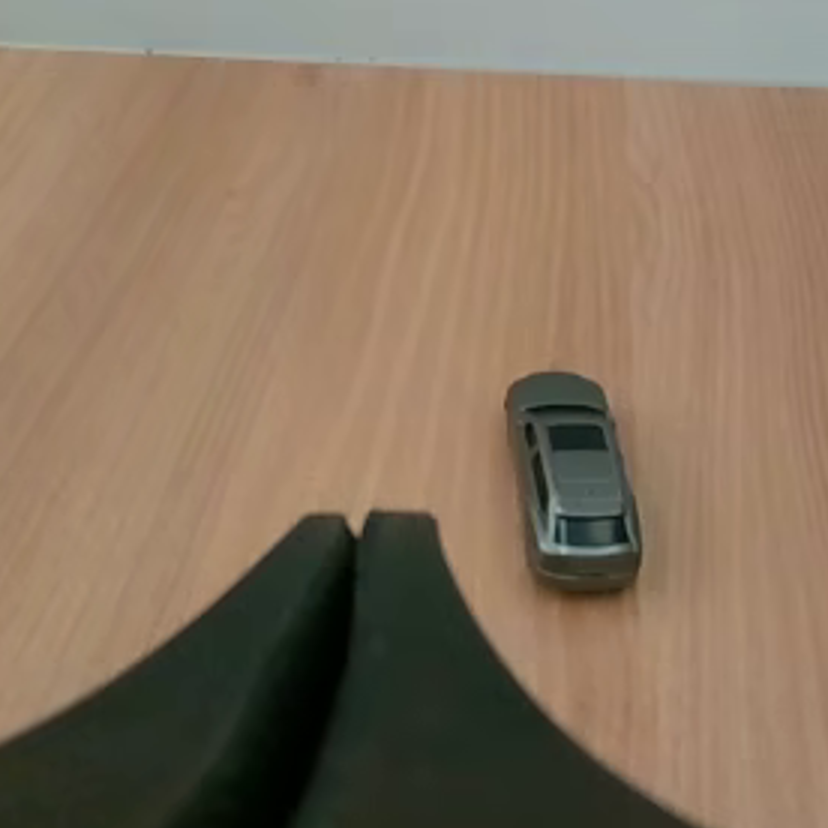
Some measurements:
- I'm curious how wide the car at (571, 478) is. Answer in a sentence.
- The physical width of the car at (571, 478) comes out to 2.5 centimeters.
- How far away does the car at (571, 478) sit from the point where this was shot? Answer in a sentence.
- From the lens, the car at (571, 478) is about 27.2 centimeters away.
